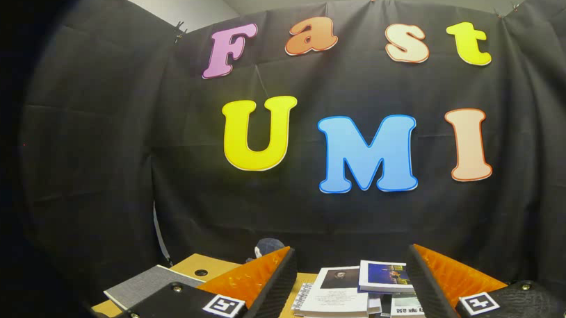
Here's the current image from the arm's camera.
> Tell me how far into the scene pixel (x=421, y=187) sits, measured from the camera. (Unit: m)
0.712 meters
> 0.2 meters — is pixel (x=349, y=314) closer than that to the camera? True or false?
False
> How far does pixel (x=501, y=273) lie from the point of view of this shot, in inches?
20.8 inches
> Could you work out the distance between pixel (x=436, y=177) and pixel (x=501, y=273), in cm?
67.2 centimeters
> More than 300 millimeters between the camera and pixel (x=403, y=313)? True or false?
True
